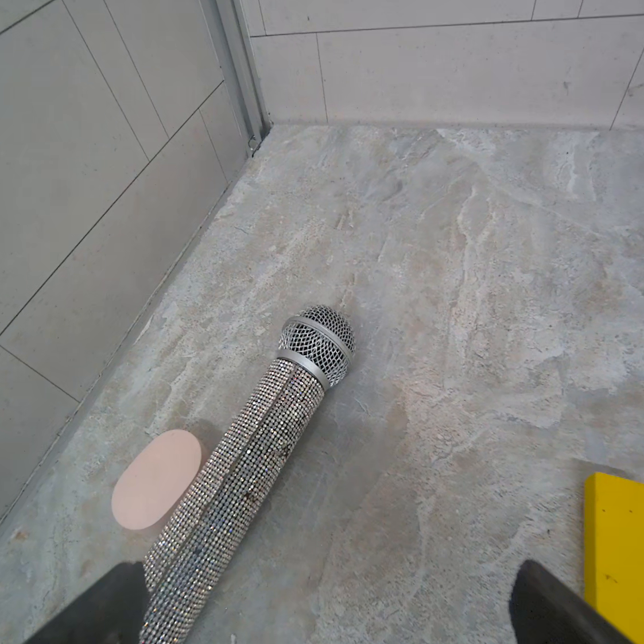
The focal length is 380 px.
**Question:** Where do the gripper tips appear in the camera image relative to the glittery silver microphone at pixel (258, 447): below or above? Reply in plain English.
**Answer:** The gripper tips appear below the glittery silver microphone at pixel (258, 447) in the camera image.

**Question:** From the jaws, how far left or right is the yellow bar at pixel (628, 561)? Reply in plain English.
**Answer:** Approximately 5.4 inches to the right.

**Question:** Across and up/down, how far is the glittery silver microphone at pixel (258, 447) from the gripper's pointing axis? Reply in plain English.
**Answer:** Go 1.5 inches to the left and 1.8 inches down.

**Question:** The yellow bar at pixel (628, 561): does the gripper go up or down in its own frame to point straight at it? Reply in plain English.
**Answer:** To aim directly at the yellow bar at pixel (628, 561), the end effector must shift, in its own frame, down.

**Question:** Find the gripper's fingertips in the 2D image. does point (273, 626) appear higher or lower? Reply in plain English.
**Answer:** Point (273, 626) is lower in the 2D image.

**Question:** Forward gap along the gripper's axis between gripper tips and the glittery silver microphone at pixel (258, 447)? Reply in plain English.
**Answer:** The glittery silver microphone at pixel (258, 447): 3.9 inches.

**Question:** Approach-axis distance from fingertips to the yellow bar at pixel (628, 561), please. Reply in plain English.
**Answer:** Around 2.1 inches forward.

